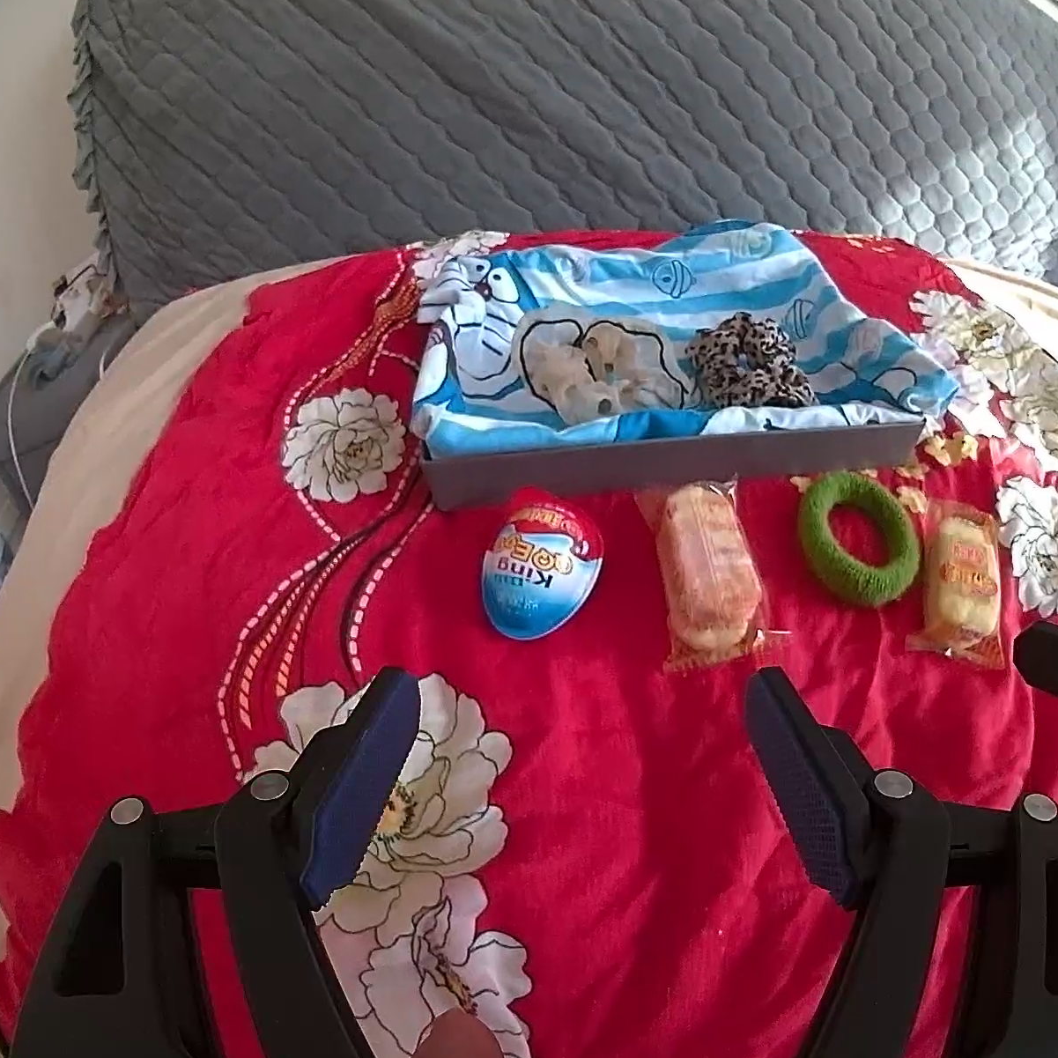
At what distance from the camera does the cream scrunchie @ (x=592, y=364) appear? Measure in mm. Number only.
331

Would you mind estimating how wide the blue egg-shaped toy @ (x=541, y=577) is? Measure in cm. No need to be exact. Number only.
5

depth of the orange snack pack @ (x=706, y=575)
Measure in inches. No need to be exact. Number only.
9

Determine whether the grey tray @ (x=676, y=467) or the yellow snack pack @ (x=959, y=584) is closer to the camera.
yellow snack pack

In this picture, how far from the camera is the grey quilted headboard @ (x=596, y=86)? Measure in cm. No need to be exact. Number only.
48

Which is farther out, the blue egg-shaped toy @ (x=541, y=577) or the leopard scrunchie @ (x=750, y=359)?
leopard scrunchie

